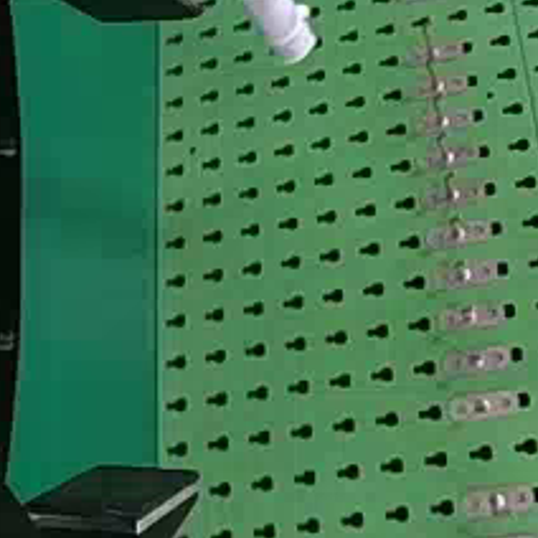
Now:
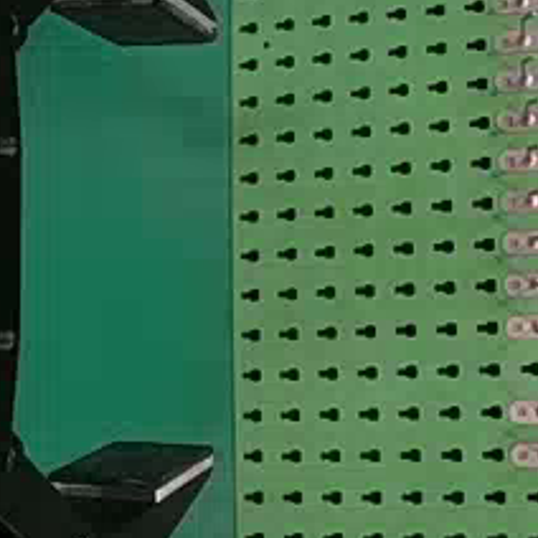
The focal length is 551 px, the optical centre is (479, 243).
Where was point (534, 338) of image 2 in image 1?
[480, 419]
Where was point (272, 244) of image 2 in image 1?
[200, 348]
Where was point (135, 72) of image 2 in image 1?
[42, 181]
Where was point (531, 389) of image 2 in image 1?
[482, 477]
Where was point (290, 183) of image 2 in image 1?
[218, 283]
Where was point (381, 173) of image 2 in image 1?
[310, 263]
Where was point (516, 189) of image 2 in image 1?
[446, 265]
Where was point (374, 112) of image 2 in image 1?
[300, 204]
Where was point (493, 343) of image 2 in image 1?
[437, 430]
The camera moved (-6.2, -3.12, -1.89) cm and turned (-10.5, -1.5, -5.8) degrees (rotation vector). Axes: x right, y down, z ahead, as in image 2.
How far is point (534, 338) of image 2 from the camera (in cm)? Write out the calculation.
Same point in image 1: (480, 419)
Lens distortion: small
With the camera's turn undone = (480, 419) rotated by (10.5, 1.5, 5.8) degrees = (482, 313)
Disparity in x = 482 − 534 = -52 px
Pixels from centre = 482 − 479 = 3 px
Depth = (focal length × move right − pixels from centre × move ahead) ÷ disparity = (551 × (-6.2) − 3 × (-1.89)) ÷ (-52) = (-3416.2 − (-5.67)) ÷ (-52) = -3410.53 ÷ (-52) = 65.6 cm
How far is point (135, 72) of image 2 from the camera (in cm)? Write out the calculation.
Same point in image 1: (42, 181)
Lens distortion: too large to triangulate
Depth by eye ≈ 54.8 cm
